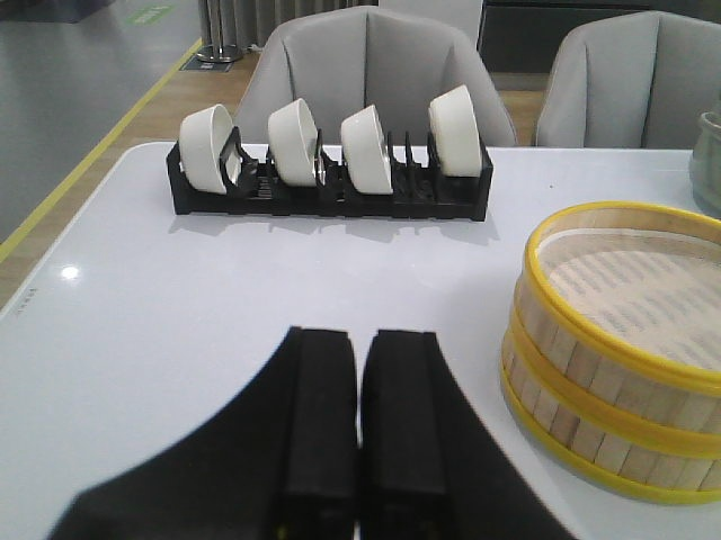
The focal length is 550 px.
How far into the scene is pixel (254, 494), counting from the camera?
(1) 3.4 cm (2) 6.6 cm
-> (2) 6.6 cm
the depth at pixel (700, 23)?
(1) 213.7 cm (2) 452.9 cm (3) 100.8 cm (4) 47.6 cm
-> (3) 100.8 cm
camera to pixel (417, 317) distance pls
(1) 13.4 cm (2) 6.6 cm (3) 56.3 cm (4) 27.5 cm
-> (3) 56.3 cm
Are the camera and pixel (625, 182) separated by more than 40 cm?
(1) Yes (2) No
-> (1) Yes
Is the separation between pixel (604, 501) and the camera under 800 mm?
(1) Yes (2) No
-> (1) Yes
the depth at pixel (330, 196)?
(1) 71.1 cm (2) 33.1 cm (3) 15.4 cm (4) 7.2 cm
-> (1) 71.1 cm
